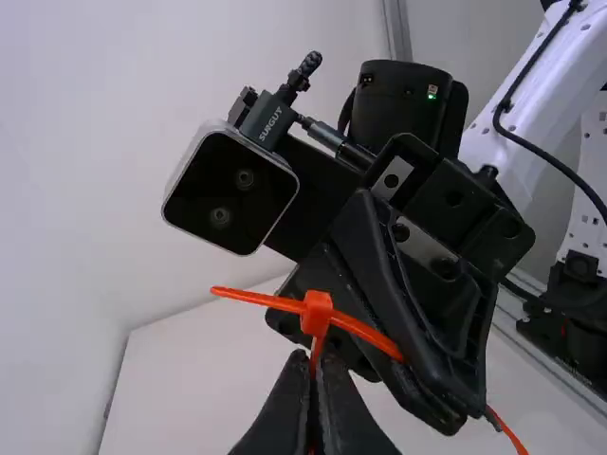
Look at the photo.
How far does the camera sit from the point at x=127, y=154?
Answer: Roughly 765 mm from the viewpoint.
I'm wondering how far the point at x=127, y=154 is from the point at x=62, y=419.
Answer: Looks like 492 mm.
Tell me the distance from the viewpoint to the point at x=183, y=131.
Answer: 779 mm or so.
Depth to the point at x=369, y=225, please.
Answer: Close to 125 mm.
